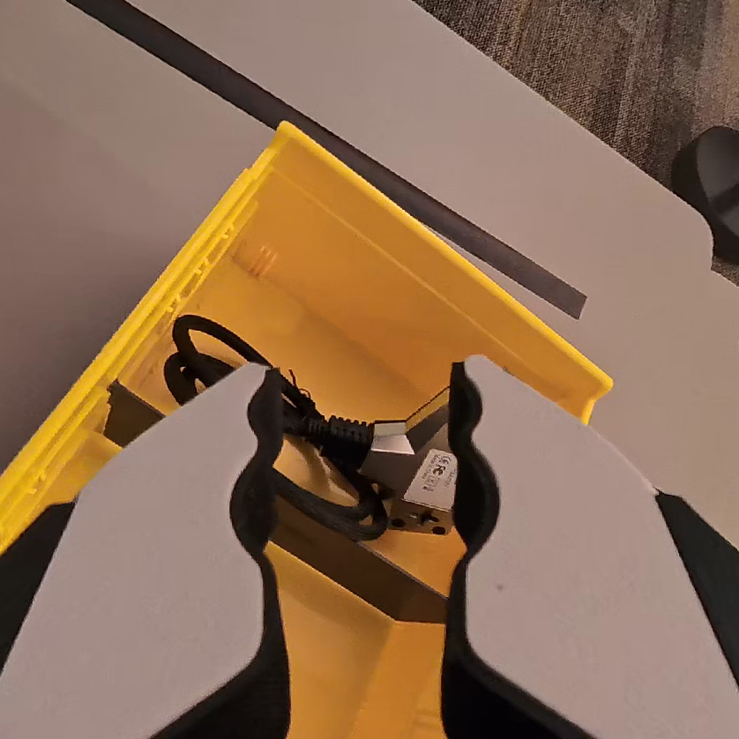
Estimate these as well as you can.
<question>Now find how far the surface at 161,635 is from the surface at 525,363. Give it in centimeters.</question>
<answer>The distance is about 33.1 centimeters.</answer>
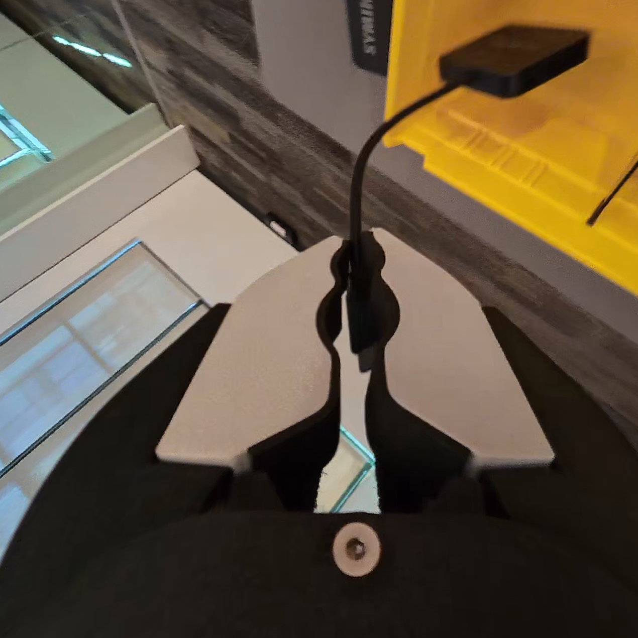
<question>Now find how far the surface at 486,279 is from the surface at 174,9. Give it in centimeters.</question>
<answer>The distance is about 195.6 centimeters.</answer>
